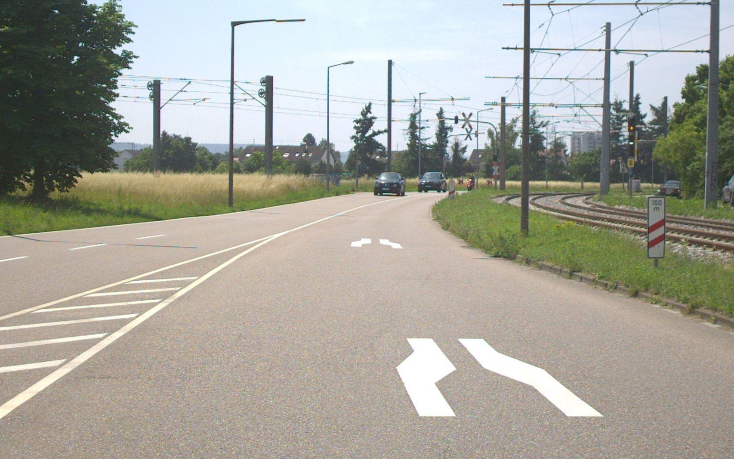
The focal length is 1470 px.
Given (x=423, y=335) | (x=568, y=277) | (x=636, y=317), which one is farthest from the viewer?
(x=568, y=277)

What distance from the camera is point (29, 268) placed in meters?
24.7

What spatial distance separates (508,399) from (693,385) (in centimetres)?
187

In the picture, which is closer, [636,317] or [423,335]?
[423,335]

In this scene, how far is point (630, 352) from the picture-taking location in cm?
1405

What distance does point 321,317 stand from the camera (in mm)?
17180

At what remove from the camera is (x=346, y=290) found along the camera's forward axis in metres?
21.4

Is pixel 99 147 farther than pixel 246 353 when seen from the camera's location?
Yes

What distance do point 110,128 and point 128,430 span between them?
46.4 metres

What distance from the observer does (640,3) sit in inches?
2054

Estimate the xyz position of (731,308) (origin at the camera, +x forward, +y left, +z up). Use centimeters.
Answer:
(1754, -434, -94)

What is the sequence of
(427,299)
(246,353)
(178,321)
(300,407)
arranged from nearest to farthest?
(300,407)
(246,353)
(178,321)
(427,299)

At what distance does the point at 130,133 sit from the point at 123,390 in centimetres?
4547

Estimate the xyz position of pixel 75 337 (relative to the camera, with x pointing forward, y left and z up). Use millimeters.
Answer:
(14604, 2877, -1060)

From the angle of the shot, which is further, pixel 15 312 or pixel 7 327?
pixel 15 312

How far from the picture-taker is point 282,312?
58.5 feet

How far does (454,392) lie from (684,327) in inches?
242

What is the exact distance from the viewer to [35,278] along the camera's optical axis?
22333 millimetres

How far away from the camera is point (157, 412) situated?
10140 mm

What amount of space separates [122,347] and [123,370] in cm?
176

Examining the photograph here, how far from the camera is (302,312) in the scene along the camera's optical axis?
1781 cm

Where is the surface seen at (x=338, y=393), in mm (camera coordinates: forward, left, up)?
(10950, 211, -1209)

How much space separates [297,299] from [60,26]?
119 ft
